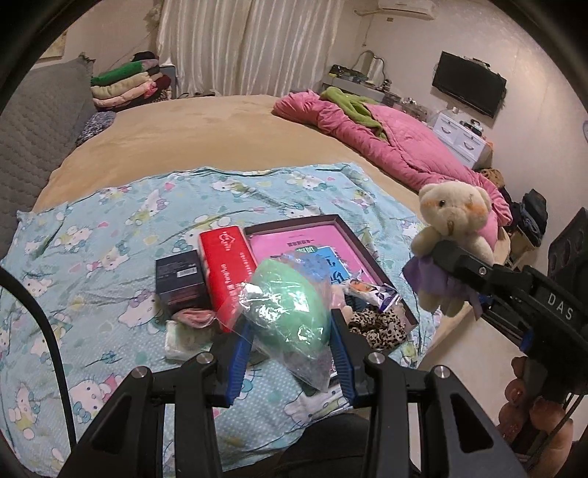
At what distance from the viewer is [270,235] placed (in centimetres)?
45.7

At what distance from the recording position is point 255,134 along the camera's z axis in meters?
0.852

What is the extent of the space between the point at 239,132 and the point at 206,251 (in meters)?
0.758

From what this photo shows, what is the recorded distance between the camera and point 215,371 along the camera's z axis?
74 millimetres

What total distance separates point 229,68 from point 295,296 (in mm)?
2957

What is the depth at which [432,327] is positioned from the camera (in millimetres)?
374

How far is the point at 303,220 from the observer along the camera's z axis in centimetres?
48.6

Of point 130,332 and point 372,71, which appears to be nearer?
point 130,332

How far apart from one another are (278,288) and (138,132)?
3.702 feet

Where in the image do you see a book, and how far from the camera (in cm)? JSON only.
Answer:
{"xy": [294, 246], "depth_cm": 45.7}

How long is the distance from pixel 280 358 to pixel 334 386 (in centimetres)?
24.0

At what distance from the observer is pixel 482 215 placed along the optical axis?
111 mm

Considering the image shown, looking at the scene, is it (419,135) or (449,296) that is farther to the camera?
(419,135)

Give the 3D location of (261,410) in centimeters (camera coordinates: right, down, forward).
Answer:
(-4.2, 20.8, 25.3)

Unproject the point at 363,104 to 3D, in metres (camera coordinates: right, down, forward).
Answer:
(0.415, -0.886, 1.050)

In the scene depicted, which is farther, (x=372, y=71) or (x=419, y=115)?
(x=372, y=71)

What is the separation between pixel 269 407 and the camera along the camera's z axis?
0.258 metres

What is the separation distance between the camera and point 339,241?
0.494 meters
